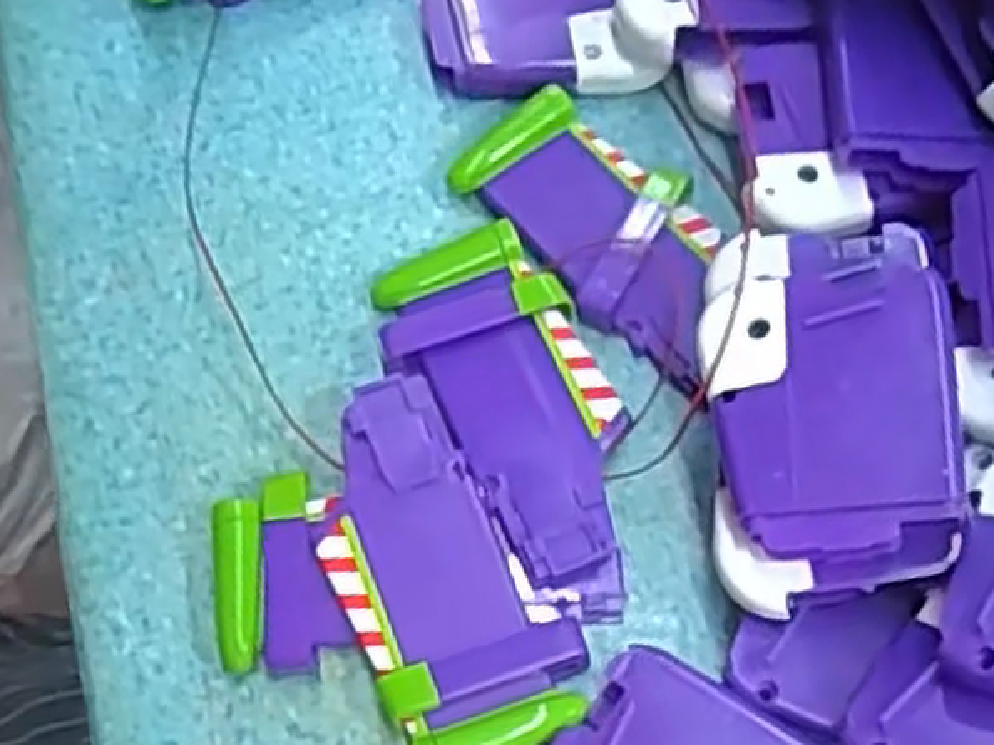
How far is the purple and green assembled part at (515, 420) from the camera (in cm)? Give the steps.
Edge pixels: (383, 273), (617, 616)
True span ≈ 9.7 cm
Apparent span = √((617 - 383)² + (616 - 273)²) = 415 px
Focal length ≈ 1310 px
Depth = focal length × true span / apparent span = 1310 × 9.7 / 415 = 30.6 cm
